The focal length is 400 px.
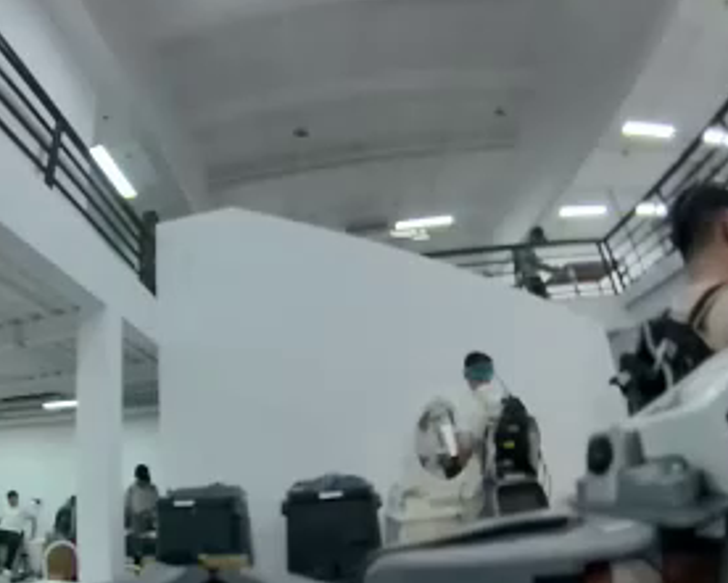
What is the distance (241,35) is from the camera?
472.8cm

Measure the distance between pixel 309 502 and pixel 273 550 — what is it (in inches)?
36.10

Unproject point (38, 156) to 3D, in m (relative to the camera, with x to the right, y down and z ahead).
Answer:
(-1.994, -1.012, 1.995)

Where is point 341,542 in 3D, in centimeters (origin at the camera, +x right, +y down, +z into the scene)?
(-3.8, 142.1, 205.5)

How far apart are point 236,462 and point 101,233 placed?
2178 mm

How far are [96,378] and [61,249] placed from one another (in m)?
0.892

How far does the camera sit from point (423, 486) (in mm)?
2936

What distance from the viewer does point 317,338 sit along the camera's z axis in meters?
3.384

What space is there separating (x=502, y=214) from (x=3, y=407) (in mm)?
10524

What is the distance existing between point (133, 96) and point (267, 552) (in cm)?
476.8

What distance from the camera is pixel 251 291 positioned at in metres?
3.516

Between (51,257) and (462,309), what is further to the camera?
(462,309)

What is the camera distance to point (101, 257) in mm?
2354

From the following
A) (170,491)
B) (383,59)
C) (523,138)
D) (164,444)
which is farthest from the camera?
(523,138)

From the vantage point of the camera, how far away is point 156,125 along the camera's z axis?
14.654ft

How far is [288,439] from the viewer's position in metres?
2.985

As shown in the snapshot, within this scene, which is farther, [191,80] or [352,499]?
[191,80]

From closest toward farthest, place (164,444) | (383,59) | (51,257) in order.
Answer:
(51,257), (164,444), (383,59)

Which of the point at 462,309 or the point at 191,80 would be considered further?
the point at 191,80

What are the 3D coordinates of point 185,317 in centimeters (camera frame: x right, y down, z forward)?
(-157.6, 20.3, 334.1)

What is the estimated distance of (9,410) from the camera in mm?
3910

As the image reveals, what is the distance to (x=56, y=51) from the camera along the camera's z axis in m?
2.617

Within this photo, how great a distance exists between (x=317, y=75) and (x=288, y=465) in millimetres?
5233
